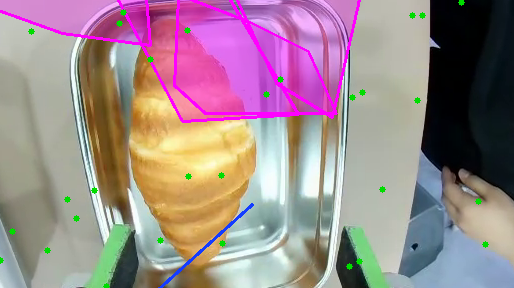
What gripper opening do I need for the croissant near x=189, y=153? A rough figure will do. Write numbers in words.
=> Six centimetres
